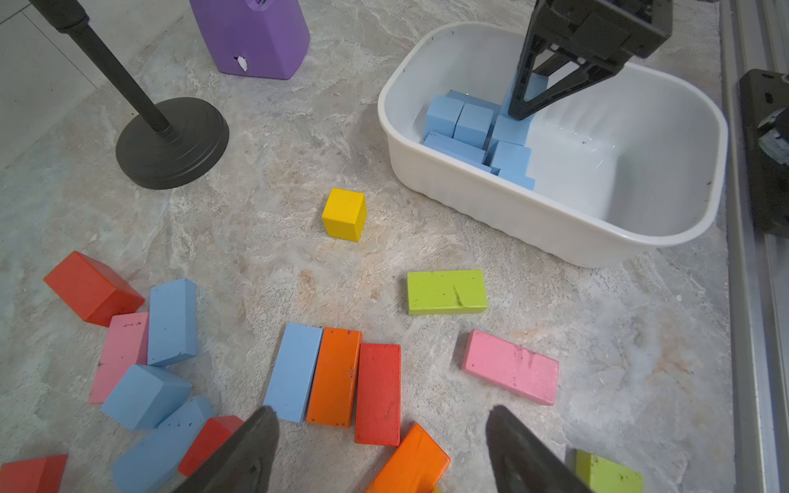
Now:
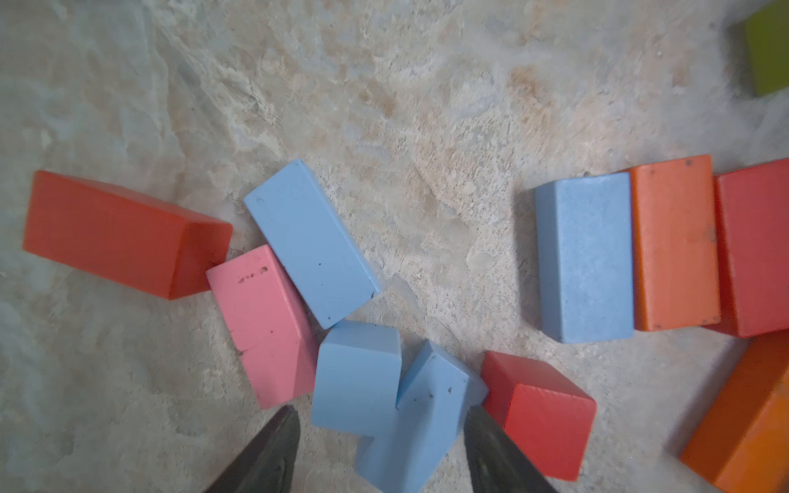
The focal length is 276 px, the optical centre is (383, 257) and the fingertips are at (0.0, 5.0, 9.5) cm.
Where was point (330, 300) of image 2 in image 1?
[158, 349]
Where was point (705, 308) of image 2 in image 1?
[340, 416]
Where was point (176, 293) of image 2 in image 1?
[90, 320]
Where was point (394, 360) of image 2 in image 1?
[159, 385]
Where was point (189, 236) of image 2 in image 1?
[113, 296]
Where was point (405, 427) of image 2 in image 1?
[153, 441]
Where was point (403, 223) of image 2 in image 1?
[224, 325]
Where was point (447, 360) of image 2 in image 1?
[198, 405]
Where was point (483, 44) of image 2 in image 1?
[294, 256]
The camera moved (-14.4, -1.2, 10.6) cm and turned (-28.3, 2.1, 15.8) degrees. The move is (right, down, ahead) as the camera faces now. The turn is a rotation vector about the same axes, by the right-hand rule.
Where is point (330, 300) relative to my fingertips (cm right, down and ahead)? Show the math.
In image 1: (158, 349)
Lens distortion: small
Corrected for the turn = (158, 349) rotated by (28.3, -2.1, -15.8) degrees = (175, 267)
Shift in x = 175 - 330 = -155 px
Pixels from centre = 175 - 383 = -208 px
Depth = (focal length * move right - pixels from centre * move ahead) / shift = (276 * (-14.4) - (-208) * 10.6) / (-155) = (-3974.4 - (-2204.8)) / (-155) = -1769.6 / (-155) = 11.4 cm
Right of the camera = (x - centre x) * depth / focal length = (330 - 383) * 11.4 / 276 = -2.2 cm
Down from the camera = (y - centre y) * depth / focal length = (300 - 257) * 11.4 / 276 = 1.8 cm
Offset = (right, down, depth) - fingertips = (-2.2, 1.8, 11.4) - (0.0, 5.0, 9.5) = (-2.2, -3.2, 1.9) cm
Is that point where the fingertips would close? no
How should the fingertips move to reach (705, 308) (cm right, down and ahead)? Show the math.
In image 1: (340, 416)
Lens distortion: small
Corrected for the turn = (340, 416) rotated by (28.3, -2.1, -15.8) degrees = (358, 273)
Shift in x = 358 - 705 = -347 px
Pixels from centre = 358 - 383 = -25 px
Depth = (focal length * move right - pixels from centre * move ahead) / shift = (276 * (-14.4) - (-25) * 10.6) / (-347) = (-3974.4 - (-265)) / (-347) = -3709.4 / (-347) = 10.7 cm
Right of the camera ~ 12.5 cm
Down from the camera ~ 1.8 cm
Offset = (right, down, depth) - fingertips = (12.5, 1.8, 10.7) - (0.0, 5.0, 9.5) = (12.5, -3.2, 1.2) cm
Is that point where the fingertips would close? no
